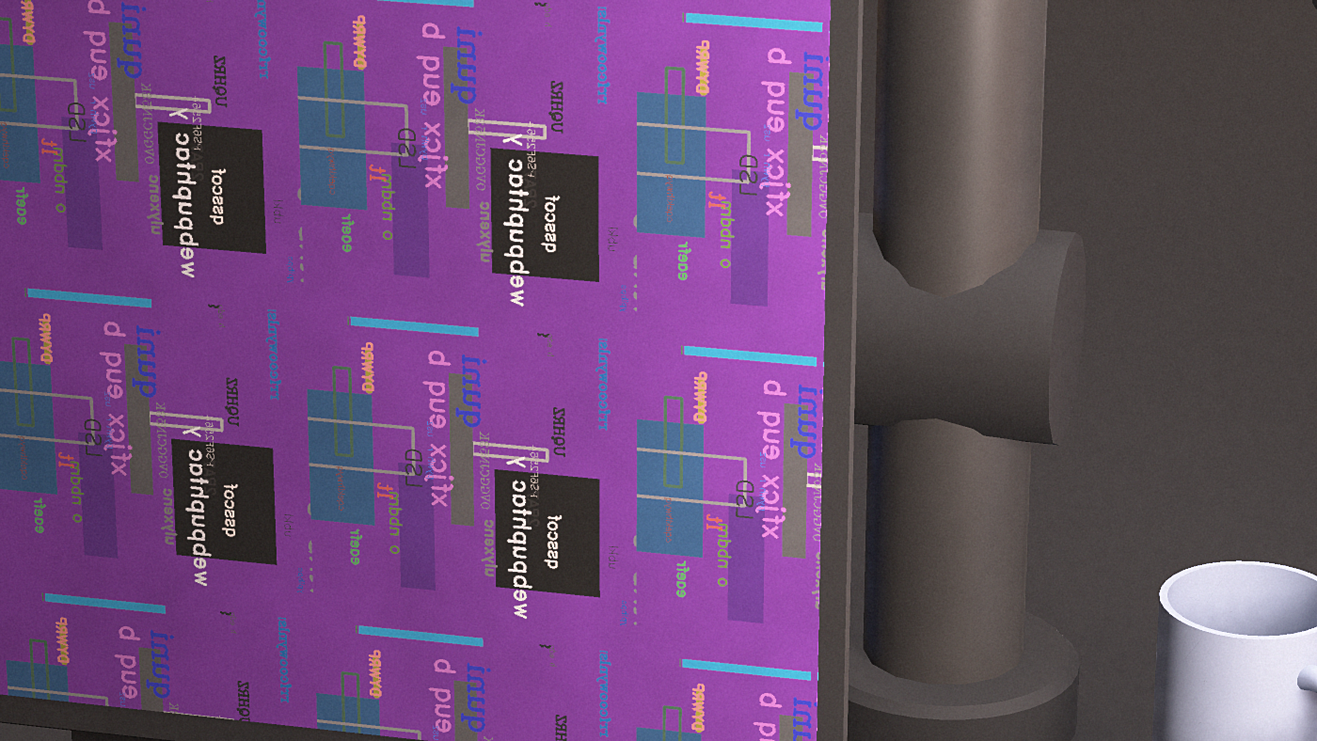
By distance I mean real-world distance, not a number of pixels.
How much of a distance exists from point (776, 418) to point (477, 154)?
130 millimetres

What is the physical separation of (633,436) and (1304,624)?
14.71 inches

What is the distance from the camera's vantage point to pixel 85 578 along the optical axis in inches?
58.04

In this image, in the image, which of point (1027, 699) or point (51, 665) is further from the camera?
point (1027, 699)

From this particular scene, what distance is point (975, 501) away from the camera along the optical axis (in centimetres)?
167.5

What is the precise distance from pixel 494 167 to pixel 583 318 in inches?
2.27

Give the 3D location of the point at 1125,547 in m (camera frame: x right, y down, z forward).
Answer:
(0.208, 0.079, 1.910)

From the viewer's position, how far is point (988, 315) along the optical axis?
5.367 feet

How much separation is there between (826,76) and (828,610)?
0.609 ft

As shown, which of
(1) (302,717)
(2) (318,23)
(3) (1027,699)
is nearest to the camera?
(2) (318,23)

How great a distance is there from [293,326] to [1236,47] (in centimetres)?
126.9

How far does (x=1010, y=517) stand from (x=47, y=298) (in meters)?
0.43

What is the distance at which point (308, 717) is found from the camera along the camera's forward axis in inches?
58.06

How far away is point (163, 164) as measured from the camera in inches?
55.47

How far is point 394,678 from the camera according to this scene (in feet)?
4.79

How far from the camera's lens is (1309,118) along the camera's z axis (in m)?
2.46

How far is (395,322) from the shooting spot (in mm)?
1411

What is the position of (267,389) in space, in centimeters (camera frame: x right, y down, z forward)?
(-13.1, 0.6, 143.1)

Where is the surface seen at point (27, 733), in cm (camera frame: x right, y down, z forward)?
(-25.6, 14.7, 173.9)

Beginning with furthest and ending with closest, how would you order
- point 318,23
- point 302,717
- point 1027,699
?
point 1027,699, point 302,717, point 318,23

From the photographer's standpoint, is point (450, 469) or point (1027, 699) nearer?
point (450, 469)

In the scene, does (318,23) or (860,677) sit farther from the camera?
(860,677)

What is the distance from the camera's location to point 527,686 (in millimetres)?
1451
